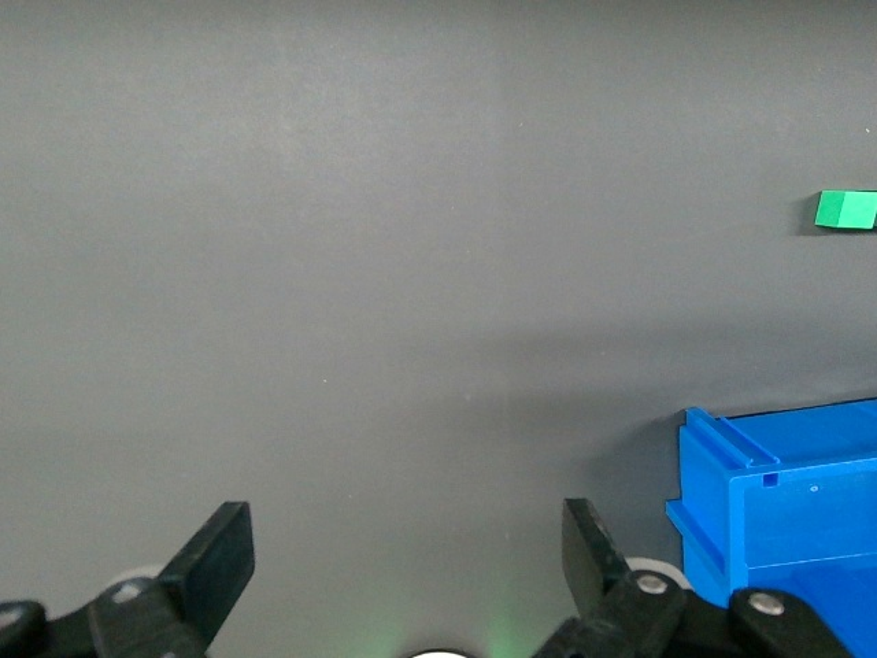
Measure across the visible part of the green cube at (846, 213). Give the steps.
Actual size ≈ 3.7 cm
Opposite edges: (846, 191), (846, 228)
Size in pixels = 228 - 191 = 37 px
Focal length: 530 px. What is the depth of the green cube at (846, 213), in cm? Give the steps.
Distance = focal length × actual size / size in pixels = 530 × 3.7 / 37 = 53.0 cm
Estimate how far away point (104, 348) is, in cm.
57.9
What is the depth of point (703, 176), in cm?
54.3
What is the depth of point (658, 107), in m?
0.528
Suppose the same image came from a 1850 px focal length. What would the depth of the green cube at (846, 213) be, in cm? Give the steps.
Distance = focal length × actual size / size in pixels = 1850 × 3.7 / 37 = 185.0 cm
